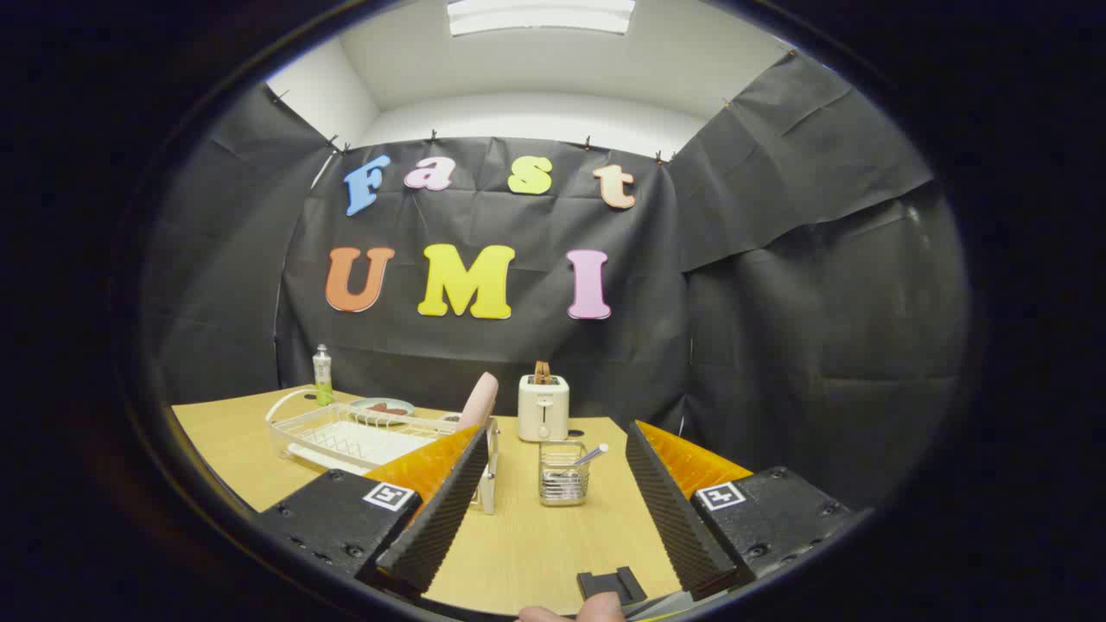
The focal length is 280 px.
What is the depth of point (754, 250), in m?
0.697
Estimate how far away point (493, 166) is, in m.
1.018
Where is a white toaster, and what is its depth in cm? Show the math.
Pixel: (543, 408)
Edge pixels: (518, 407), (568, 409)
Span in the image = sqrt((568 - 518)^2 + (409 - 407)^2) = 50 px
Real span ≈ 12.0 cm
Depth = focal length * real span / span in the image = 280 * 12.0 / 50 = 67.2 cm
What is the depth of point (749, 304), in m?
0.733
